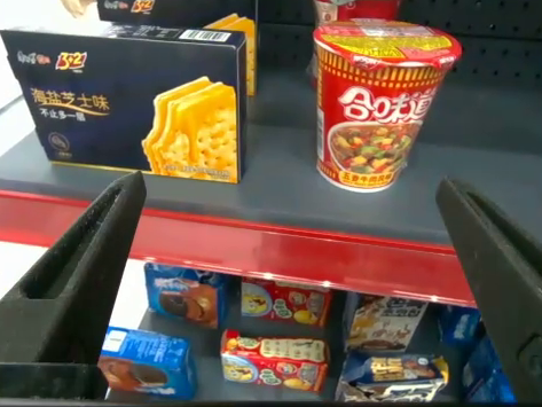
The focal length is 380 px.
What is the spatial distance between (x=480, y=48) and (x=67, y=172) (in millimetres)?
555

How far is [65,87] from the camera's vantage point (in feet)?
1.063

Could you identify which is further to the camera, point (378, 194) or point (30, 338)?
point (378, 194)

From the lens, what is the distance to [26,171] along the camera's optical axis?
34.7 centimetres

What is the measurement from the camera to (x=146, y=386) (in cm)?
60.4

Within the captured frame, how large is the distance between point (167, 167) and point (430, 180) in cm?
24.2

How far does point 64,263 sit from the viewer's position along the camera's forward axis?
8.6cm

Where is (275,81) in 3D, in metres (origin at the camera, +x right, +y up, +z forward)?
(0.006, 0.163, 0.505)

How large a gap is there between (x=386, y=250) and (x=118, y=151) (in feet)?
0.842

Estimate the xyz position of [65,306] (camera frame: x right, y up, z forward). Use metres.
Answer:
(-0.042, -0.021, 0.074)

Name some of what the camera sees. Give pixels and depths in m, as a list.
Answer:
- noodle cup [382,106]: 0.281 m
- cracker box [142,106]: 0.318 m

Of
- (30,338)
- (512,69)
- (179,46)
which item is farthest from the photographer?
(512,69)

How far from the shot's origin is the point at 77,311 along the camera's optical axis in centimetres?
7.8

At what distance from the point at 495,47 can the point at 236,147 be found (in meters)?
0.434

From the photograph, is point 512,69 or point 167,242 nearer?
point 167,242

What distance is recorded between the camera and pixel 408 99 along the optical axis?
0.910ft

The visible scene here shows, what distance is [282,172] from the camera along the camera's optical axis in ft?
1.161

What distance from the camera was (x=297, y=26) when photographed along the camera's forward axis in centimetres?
55.8
